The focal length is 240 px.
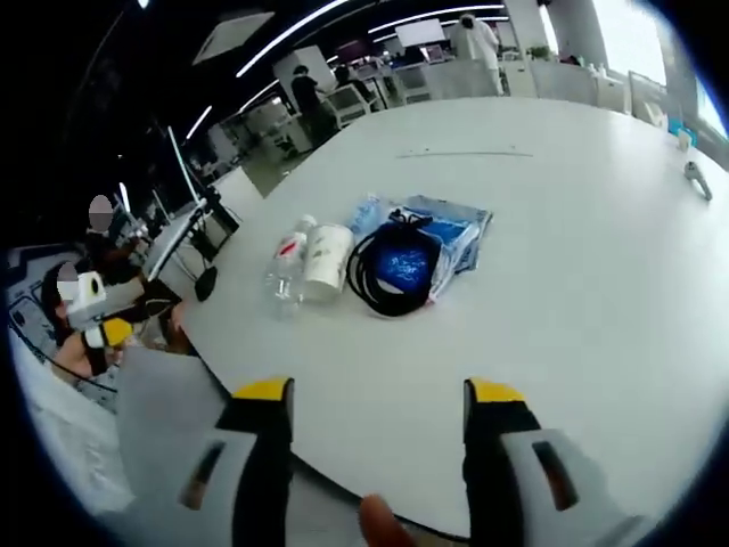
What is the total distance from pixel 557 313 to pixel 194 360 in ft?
1.801

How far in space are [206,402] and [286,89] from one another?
5.861 metres

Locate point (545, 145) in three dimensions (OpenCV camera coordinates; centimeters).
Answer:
(36.8, -28.5, 36.1)

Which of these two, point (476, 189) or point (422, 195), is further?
point (422, 195)

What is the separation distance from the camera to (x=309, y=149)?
12.575 ft

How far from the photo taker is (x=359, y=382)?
22.4 cm

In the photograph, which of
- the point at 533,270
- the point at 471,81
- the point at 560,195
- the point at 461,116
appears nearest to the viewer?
the point at 533,270

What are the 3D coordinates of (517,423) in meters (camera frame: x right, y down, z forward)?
(0.052, 0.053, 0.063)

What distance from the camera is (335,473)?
16.7cm

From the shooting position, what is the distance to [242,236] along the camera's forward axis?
58.0 cm

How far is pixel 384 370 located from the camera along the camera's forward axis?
0.731 feet

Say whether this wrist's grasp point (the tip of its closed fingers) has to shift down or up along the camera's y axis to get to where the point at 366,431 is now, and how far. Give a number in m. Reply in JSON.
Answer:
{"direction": "down", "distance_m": 0.088}

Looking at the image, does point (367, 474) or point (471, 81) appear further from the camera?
point (471, 81)

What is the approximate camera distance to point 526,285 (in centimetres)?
21.8

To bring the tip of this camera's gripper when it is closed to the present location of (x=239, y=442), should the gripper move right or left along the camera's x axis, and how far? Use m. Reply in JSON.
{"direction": "left", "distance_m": 0.049}

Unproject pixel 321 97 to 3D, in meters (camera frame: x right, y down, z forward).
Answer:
(-0.761, -2.563, 2.650)

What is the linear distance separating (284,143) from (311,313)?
187.66 inches

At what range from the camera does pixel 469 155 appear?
41.5 cm

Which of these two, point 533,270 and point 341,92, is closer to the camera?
point 533,270

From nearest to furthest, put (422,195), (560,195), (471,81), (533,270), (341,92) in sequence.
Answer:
(533,270)
(560,195)
(422,195)
(471,81)
(341,92)

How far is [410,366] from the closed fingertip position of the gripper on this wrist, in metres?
0.096

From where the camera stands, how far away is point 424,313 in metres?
0.246

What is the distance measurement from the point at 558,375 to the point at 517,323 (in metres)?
0.068

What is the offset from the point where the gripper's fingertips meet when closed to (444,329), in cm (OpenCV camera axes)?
(5.8, -0.3, 9.9)

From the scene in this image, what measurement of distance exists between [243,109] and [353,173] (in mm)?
5773

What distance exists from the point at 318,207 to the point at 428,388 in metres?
0.421

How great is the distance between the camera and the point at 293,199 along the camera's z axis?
57.7 cm
